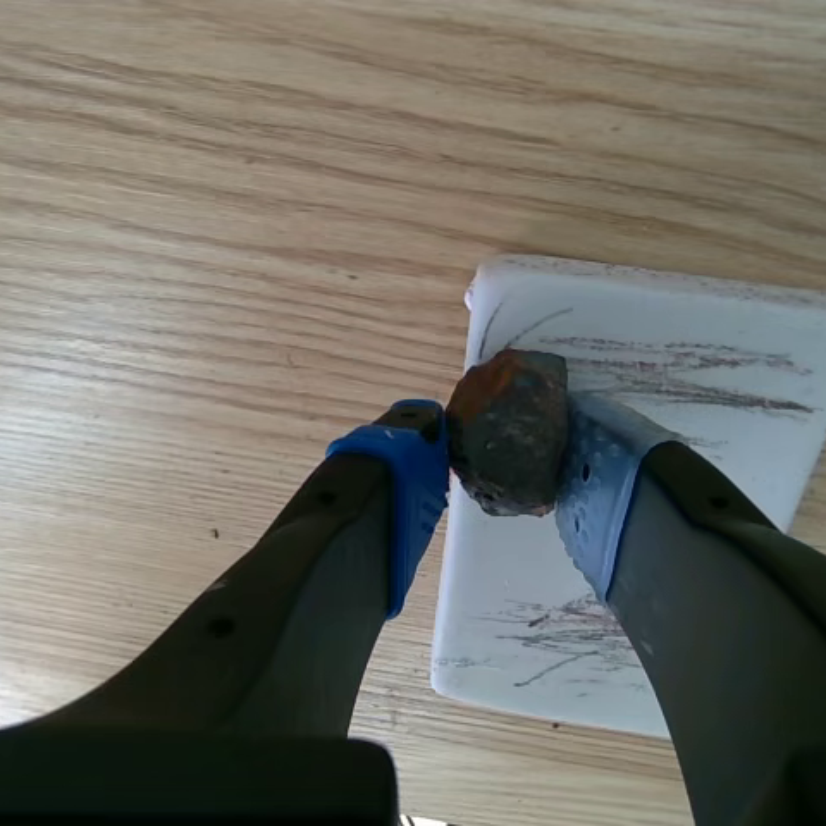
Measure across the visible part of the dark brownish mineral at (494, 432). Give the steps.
Physical size ≈ 2.2 cm
Edges: (449, 432), (567, 432)
Size in the image = 567 - 449 = 118 px
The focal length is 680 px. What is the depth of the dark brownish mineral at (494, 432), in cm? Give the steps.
Depth = focal length * physical size / size in the image = 680 * 2.2 / 118 = 12.7 cm
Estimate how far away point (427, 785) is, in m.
0.191
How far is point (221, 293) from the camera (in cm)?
12.9
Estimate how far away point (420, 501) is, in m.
0.123
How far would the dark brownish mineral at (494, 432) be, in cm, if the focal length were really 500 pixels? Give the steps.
Depth = focal length * physical size / size in the image = 500 * 2.2 / 118 = 9.3 cm
